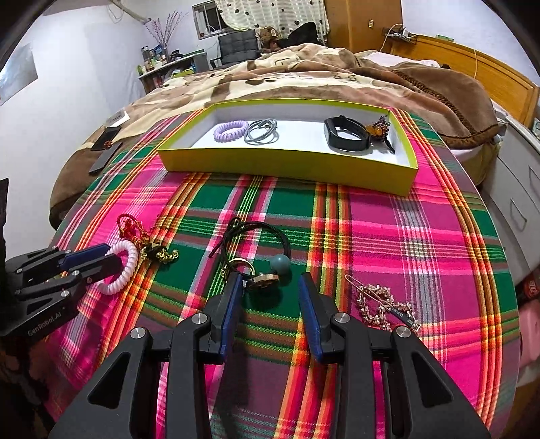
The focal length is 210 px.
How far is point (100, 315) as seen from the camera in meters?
0.12

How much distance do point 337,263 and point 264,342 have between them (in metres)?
0.07

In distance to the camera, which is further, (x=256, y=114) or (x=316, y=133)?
(x=256, y=114)

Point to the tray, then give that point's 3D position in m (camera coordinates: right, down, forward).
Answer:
[287,161], at (0.017, -0.057, 0.178)

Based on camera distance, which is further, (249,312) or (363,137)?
(363,137)

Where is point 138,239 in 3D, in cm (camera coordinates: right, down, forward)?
(-12.2, 1.2, 16.7)

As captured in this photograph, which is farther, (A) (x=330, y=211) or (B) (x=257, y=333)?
(A) (x=330, y=211)

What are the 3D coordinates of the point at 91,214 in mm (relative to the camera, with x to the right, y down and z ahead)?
(-251, -18, 216)

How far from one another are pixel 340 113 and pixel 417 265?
0.23m

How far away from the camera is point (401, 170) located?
0.470 ft

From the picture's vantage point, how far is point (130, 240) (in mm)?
167

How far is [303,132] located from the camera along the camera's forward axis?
0.815 feet

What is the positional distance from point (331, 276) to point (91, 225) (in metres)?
0.29

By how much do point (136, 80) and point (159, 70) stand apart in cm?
31.6

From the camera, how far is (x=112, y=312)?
125 millimetres

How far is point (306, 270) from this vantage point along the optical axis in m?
0.13

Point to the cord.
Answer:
(257, 236)

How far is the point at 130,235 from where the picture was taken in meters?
0.17

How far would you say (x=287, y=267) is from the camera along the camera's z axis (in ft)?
0.42
